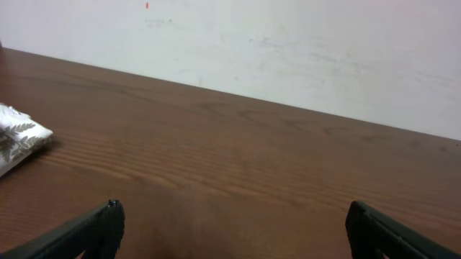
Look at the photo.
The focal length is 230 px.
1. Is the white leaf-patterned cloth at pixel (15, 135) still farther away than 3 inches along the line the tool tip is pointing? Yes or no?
Yes
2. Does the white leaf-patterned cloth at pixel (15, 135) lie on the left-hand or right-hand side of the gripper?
Looks like left.
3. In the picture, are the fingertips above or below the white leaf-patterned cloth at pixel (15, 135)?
The fingertips appear below the white leaf-patterned cloth at pixel (15, 135) in the picture.
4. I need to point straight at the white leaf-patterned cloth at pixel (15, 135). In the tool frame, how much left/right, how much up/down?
Go 9.9 inches left and 2.0 inches down.
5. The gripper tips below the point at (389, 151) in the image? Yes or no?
Yes.
